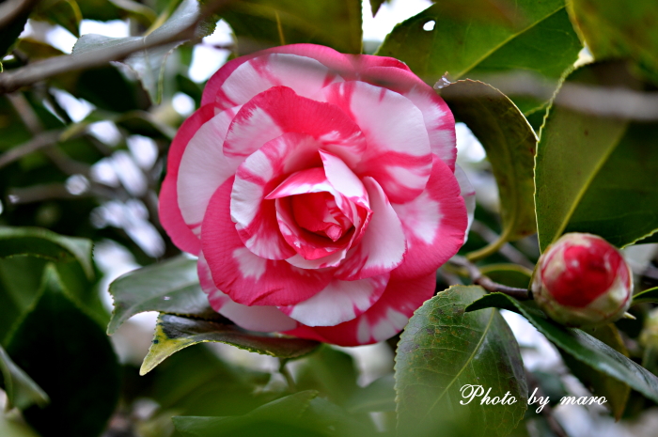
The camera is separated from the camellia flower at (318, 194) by 21 cm.
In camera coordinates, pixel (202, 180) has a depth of 21 cm.
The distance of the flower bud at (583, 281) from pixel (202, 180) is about 12 cm.
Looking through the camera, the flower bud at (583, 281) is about 17 cm away.
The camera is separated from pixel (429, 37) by 24 cm.
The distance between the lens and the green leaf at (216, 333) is 21 cm.
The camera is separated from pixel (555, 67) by 24 cm.
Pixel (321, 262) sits 21 cm from the camera.
